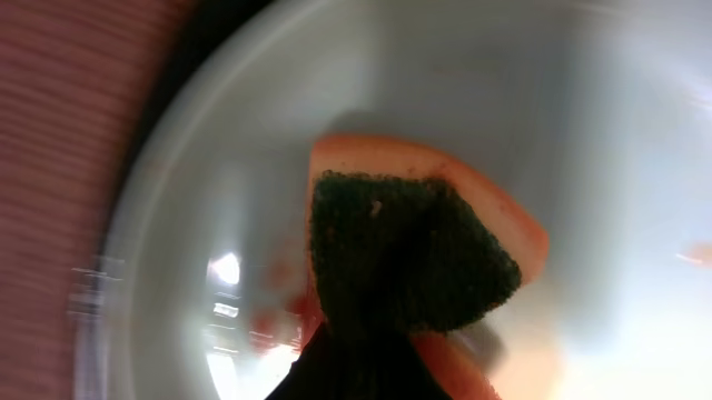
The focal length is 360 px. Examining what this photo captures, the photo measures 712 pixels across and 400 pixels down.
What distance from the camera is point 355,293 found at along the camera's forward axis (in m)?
0.081

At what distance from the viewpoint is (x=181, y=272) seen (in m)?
0.097

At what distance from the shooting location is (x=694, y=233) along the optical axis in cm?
10.0

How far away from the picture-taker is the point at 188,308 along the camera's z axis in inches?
3.90

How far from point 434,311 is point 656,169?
0.073 metres

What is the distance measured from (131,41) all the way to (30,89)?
2.8 centimetres

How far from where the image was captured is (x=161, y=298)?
99mm

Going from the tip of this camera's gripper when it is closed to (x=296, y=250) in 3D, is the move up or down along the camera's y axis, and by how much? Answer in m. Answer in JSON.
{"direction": "up", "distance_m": 0.021}

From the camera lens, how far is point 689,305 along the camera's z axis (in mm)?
105

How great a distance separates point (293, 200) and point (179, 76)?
0.042m

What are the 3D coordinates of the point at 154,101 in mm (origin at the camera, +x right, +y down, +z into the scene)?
(-52, -25, 91)

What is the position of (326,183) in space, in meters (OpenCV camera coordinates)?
(-0.008, -0.004, 0.084)

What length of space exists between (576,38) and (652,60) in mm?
20

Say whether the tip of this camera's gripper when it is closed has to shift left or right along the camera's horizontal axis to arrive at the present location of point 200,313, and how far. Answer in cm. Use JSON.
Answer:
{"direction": "left", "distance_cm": 4.3}

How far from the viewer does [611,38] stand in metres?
0.092

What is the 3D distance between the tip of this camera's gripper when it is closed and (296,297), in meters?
0.018

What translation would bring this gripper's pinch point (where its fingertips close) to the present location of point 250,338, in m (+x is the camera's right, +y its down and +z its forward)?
(-0.029, 0.004, 0.004)

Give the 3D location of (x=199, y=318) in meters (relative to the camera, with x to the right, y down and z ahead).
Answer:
(-0.044, 0.032, 0.099)

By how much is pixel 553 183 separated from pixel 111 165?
118 millimetres

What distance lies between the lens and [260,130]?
92 millimetres

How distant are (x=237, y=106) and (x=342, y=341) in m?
0.062

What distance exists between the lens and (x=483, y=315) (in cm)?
9.2
